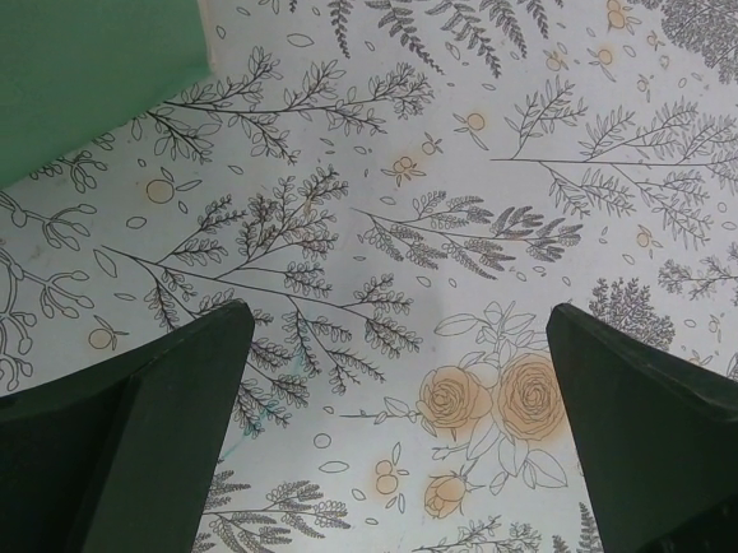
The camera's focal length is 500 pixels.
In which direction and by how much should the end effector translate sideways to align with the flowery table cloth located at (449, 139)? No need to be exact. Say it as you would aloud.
Right two centimetres.
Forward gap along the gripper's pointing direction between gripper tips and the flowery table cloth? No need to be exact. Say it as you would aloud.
Ten centimetres.
